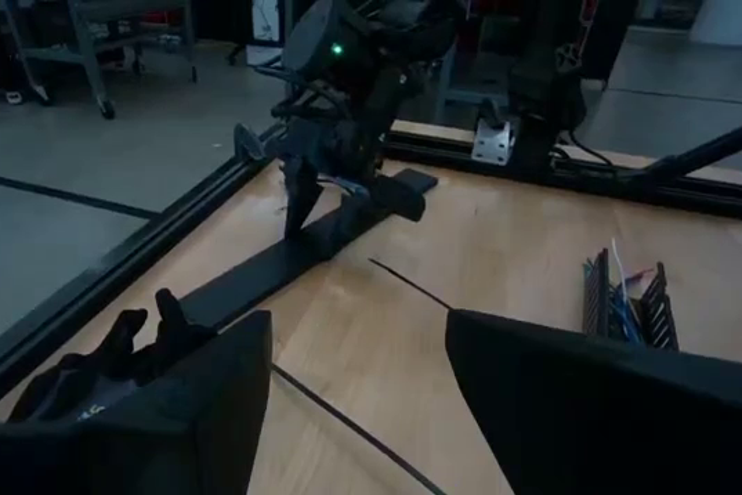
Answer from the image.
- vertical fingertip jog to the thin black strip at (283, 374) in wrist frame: 14.9 cm down
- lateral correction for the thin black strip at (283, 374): Left
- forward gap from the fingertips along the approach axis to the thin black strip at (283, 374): 19.3 cm
